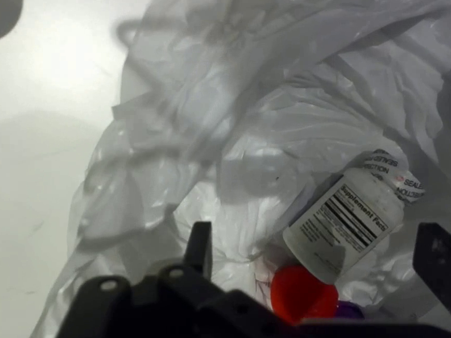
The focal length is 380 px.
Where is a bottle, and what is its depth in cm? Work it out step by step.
Pixel: (353, 216)
Edges: (302, 264), (402, 168)
Apparent span = sqrt((402 - 302)^2 + (264 - 168)^2) = 139 px
Actual span ≈ 8.2 cm
Distance from the camera = focal length * actual span / apparent span = 380 * 8.2 / 139 = 22.4 cm
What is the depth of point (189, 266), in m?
0.119
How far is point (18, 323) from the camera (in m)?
0.267
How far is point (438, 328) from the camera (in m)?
0.095
